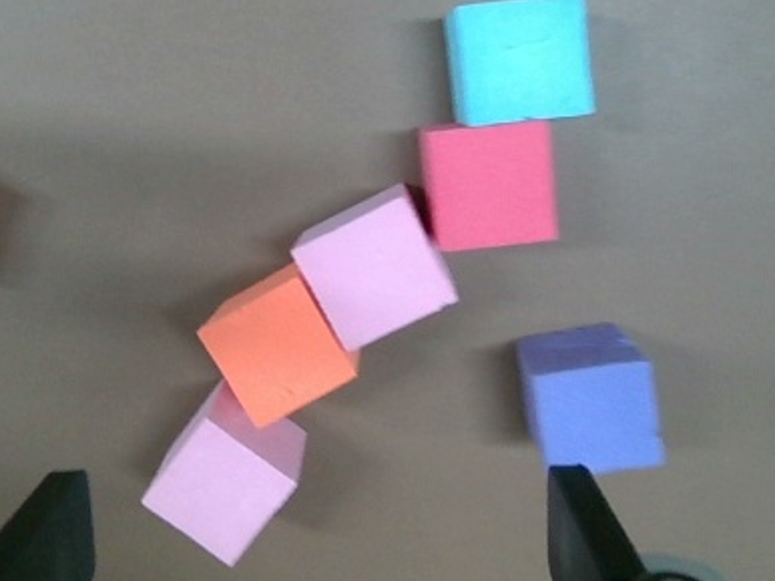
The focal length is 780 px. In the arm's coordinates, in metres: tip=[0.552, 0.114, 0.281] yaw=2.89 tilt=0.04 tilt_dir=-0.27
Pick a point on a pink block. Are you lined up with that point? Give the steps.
Pink block: at (370, 262)
Where the gripper would land: (365, 261)
Offset right in the picture ≈ 0.003 m
Offset up in the picture ≈ 0.000 m
Picture right, in the arm's axes = (cos(yaw), sin(yaw)) = (cos(2.89), sin(2.89)) = (-0.969, 0.249)
Picture up, in the arm's axes = (-sin(yaw), cos(yaw)) = (-0.249, -0.969)
Move = offset right · picture right + offset up · picture up = 0.003 · (-0.969, 0.249) + 0.000 · (-0.249, -0.969) = (-0.003, 0.001) m
New position = tip + move = (0.552, 0.114) + (-0.003, 0.001) = (0.549, 0.115) m
Distance to move = √((-0.003)² + 0.001²) = 0.003 m
Lined up (within 0.02 m)? 0.003 < 0.02, so yes
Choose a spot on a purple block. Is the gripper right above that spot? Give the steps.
Purple block: at (589, 380)
Where the gripper would land: (365, 261)
Offset right in the picture ≈ 0.113 m
Offset up in the picture ≈ -0.063 m
Picture right, in the arm's axes = (cos(yaw), sin(yaw)) = (cos(2.89), sin(2.89)) = (-0.969, 0.249)
Picture up, in the arm's axes = (-sin(yaw), cos(yaw)) = (-0.249, -0.969)
Move = offset right · picture right + offset up · picture up = 0.113 · (-0.969, 0.249) + (-0.063) · (-0.249, -0.969) = (-0.094, 0.089) m
New position = tip + move = (0.552, 0.114) + (-0.094, 0.089) = (0.458, 0.203) m
Distance to move = √((-0.094)² + 0.089²) = 0.129 m
Lined up (within 0.02 m)? 0.129 ≥ 0.02, so no
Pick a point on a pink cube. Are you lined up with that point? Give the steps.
Pink cube: at (490, 175)
Where the gripper would land: (365, 261)
Offset right in the picture ≈ 0.062 m
Offset up in the picture ≈ 0.043 m
Picture right, in the arm's axes = (cos(yaw), sin(yaw)) = (cos(2.89), sin(2.89)) = (-0.969, 0.249)
Picture up, in the arm's axes = (-sin(yaw), cos(yaw)) = (-0.249, -0.969)
Move = offset right · picture right + offset up · picture up = 0.062 · (-0.969, 0.249) + 0.043 · (-0.249, -0.969) = (-0.071, -0.026) m
New position = tip + move = (0.552, 0.114) + (-0.071, -0.026) = (0.481, 0.088) m
Distance to move = √((-0.071)² + (-0.026)²) = 0.076 m
Lined up (within 0.02 m)? 0.076 ≥ 0.02, so no
